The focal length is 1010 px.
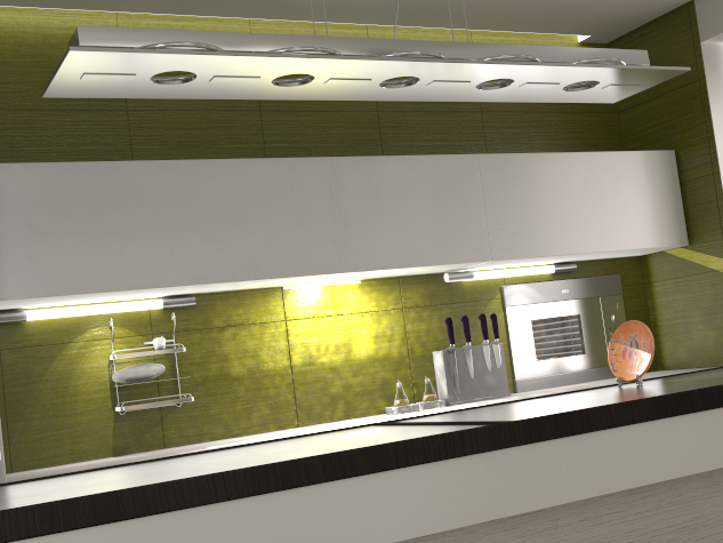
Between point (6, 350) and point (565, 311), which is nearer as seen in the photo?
point (6, 350)

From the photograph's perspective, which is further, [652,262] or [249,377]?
[652,262]

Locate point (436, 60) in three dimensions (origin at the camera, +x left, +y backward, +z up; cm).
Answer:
(-18, -242, 50)

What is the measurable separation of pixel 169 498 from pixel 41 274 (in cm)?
160

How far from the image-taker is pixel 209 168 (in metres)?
3.52

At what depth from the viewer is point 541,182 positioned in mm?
4145

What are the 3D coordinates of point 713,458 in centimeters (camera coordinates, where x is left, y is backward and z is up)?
(-85, -240, -45)

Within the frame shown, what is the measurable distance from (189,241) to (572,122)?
208 cm

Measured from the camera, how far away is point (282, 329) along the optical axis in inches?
154

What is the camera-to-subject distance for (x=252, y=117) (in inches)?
157

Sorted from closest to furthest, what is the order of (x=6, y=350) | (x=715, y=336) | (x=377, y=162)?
(x=6, y=350) → (x=377, y=162) → (x=715, y=336)

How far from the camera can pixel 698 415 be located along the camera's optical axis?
240 cm

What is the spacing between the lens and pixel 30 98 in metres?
3.61

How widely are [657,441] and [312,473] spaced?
88 cm

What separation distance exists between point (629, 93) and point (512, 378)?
1.70m

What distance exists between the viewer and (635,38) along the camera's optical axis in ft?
15.4

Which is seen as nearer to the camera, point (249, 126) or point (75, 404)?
point (75, 404)

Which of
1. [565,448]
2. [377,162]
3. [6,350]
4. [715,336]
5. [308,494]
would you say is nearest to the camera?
[308,494]

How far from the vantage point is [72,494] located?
187 centimetres

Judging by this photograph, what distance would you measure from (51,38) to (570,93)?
1.91 m

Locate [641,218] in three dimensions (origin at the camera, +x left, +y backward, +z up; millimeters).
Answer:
(-1213, -4356, 228)

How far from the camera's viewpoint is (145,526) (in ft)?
5.89

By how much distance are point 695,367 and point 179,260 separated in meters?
2.41
